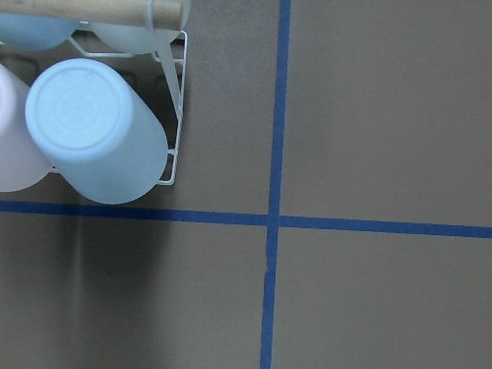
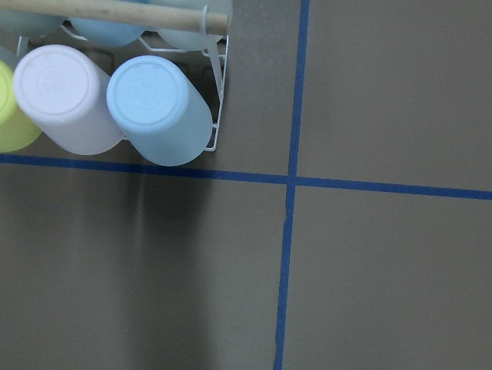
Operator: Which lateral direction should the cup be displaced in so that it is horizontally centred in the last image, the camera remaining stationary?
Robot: right
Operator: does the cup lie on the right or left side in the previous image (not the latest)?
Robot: left
